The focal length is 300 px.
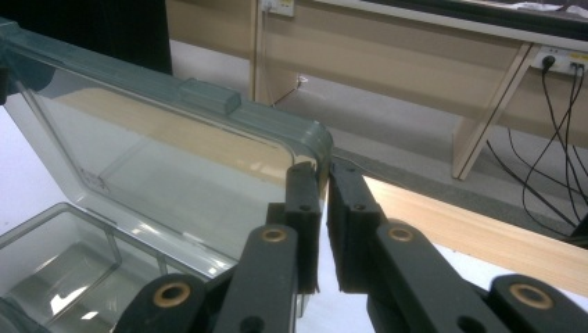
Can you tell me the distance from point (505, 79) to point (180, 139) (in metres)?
1.474

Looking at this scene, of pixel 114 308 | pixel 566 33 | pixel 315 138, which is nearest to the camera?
pixel 315 138

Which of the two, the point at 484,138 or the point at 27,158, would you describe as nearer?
the point at 27,158

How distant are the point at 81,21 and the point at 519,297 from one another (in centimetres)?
132.7

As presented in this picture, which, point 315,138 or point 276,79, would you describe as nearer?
point 315,138

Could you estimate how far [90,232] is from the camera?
23.4 centimetres

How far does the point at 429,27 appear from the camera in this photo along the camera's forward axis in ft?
4.158

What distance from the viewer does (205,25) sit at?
164.9 centimetres

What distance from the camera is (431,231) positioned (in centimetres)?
33.0

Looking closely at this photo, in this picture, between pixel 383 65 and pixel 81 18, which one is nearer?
pixel 81 18

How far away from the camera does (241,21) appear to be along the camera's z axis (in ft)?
5.080

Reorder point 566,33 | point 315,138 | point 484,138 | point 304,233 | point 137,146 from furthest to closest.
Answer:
point 484,138
point 566,33
point 137,146
point 315,138
point 304,233

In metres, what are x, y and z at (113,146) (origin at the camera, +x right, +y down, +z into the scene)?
(-0.112, -0.013, 0.186)

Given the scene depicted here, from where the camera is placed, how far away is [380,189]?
1.239 ft

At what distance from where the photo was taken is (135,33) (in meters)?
1.141

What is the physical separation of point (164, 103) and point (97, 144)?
99mm

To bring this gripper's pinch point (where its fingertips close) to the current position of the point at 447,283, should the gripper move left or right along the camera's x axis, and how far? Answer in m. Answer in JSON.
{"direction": "right", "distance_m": 0.019}

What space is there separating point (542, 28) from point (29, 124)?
122.9cm

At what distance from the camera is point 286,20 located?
148.1cm

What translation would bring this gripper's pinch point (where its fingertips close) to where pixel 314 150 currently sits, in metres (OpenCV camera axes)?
(-0.002, -0.012, -0.014)

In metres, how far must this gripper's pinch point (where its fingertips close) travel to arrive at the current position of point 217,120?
0.045

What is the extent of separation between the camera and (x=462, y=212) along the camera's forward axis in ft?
1.181

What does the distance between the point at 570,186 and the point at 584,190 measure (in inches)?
2.10

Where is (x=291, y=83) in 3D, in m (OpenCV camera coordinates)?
(-0.011, -0.587, 2.146)

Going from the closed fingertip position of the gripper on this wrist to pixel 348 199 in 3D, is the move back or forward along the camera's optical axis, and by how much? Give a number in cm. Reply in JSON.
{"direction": "back", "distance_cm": 3.0}

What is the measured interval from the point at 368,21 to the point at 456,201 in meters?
0.931

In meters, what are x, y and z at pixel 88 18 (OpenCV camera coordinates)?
(-0.702, -0.506, 1.023)
